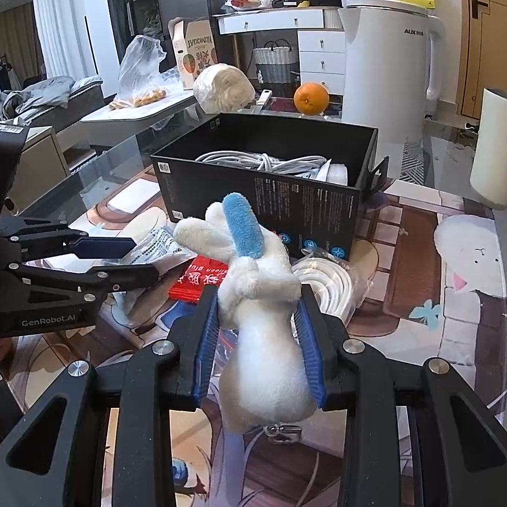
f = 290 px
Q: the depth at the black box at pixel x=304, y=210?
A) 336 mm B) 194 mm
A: B
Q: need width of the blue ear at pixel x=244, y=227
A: 13 mm
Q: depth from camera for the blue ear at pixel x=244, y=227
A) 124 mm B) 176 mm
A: A
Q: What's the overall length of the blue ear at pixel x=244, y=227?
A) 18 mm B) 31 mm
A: B
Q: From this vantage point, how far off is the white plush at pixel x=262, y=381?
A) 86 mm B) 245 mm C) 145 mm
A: A
